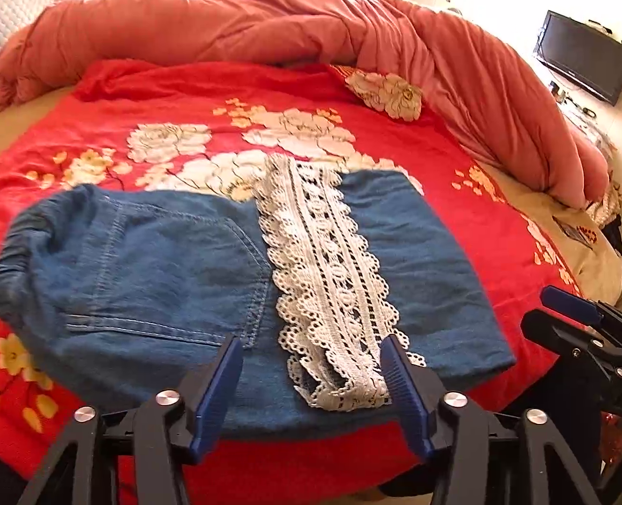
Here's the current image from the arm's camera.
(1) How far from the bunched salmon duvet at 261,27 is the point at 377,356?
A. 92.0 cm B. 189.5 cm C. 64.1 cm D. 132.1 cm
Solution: C
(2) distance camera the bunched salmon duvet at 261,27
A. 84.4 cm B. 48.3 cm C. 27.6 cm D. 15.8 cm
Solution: B
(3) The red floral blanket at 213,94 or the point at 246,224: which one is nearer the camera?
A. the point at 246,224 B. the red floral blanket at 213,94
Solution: A
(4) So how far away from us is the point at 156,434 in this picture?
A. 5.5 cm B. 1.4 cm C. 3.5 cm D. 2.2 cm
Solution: A
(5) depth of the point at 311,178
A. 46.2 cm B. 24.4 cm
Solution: B
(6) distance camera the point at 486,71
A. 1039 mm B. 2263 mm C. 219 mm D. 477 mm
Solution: D
